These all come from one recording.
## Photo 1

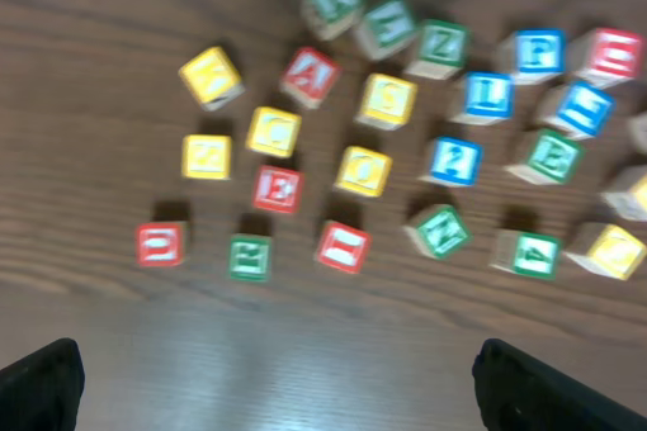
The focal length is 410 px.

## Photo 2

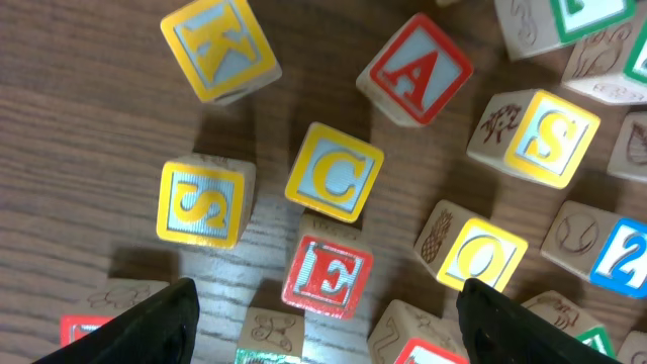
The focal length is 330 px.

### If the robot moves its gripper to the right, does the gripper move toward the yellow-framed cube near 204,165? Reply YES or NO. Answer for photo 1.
NO

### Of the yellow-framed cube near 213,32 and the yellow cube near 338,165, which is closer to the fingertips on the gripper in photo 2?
the yellow cube

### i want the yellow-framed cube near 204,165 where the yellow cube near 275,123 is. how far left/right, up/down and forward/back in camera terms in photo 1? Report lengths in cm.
right: 5.1 cm, up: 2.9 cm and back: 0.3 cm

